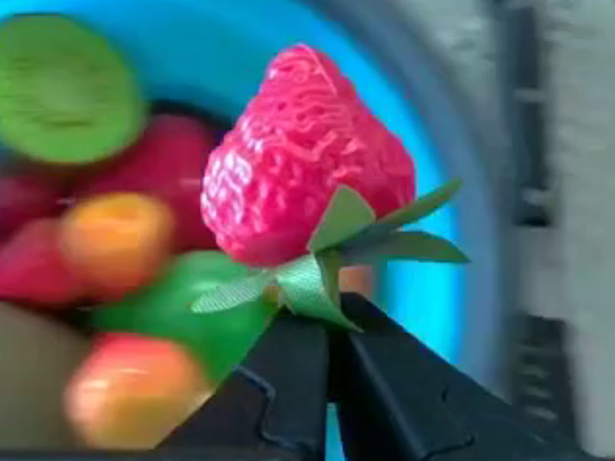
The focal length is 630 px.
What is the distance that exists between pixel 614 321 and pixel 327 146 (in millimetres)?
178

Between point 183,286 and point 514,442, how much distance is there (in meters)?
0.129

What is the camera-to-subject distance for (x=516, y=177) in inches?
9.26

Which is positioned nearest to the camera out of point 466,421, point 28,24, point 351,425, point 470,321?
point 466,421

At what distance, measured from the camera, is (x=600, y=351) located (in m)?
0.231

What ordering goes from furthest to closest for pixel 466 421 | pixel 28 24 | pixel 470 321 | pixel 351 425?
pixel 28 24 → pixel 470 321 → pixel 351 425 → pixel 466 421

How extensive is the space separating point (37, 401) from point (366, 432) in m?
0.107

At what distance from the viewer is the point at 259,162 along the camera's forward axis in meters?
0.099

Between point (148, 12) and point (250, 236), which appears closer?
point (250, 236)

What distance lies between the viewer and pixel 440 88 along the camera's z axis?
159 millimetres

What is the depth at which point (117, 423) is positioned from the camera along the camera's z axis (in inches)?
5.75

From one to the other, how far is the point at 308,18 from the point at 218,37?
0.032 meters

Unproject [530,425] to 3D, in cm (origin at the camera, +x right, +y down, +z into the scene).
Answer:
(2.3, 2.0, 6.6)

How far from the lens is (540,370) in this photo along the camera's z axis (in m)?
0.220

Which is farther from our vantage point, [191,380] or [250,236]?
[191,380]

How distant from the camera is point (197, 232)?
192 mm

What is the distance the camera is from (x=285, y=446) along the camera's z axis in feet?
0.196

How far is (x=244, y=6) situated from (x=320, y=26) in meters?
0.025

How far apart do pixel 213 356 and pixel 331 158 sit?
3.40 inches

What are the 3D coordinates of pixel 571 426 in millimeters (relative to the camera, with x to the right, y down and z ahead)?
(89, 67, 220)

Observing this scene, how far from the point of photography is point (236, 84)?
0.673ft

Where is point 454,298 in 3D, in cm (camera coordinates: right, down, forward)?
(3.5, 1.6, 15.6)

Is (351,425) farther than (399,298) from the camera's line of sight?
No
